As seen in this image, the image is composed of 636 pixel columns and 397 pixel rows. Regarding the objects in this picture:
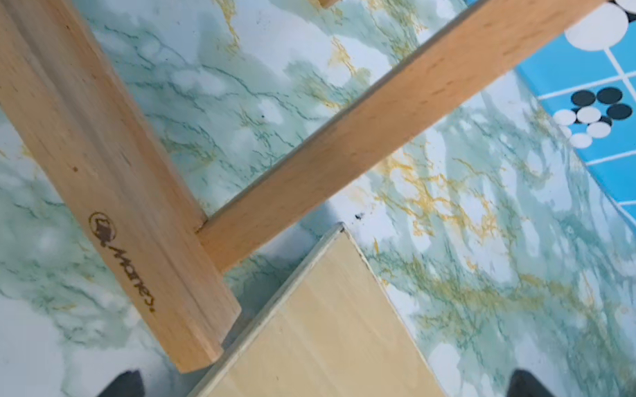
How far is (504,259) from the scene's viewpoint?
410 mm

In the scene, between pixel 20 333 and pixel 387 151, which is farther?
pixel 20 333

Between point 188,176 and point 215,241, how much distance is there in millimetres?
63

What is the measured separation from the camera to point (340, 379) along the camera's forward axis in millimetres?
256

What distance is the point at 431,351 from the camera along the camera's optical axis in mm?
335

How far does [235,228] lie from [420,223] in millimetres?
199

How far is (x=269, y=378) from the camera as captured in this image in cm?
23.7

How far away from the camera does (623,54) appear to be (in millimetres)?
462

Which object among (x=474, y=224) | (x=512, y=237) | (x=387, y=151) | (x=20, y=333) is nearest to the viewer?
(x=387, y=151)

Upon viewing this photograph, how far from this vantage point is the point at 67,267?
193 millimetres

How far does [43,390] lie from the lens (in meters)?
0.18

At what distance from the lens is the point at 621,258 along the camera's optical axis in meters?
0.57

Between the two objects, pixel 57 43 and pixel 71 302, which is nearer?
pixel 57 43

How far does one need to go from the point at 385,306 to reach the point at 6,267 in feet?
0.62

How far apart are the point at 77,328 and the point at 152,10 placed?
0.14m

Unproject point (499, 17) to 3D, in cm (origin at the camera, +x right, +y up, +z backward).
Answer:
(4.7, 4.5, -11.8)

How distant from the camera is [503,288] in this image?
403mm

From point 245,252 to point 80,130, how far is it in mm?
71

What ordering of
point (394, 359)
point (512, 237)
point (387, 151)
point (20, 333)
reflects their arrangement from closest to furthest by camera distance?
point (387, 151) < point (20, 333) < point (394, 359) < point (512, 237)

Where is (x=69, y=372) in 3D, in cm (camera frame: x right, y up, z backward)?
(-9.7, -6.2, -19.0)

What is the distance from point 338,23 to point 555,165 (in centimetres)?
31.6

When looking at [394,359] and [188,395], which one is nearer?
[188,395]

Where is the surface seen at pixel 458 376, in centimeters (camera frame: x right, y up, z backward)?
(10.0, -11.5, -34.9)
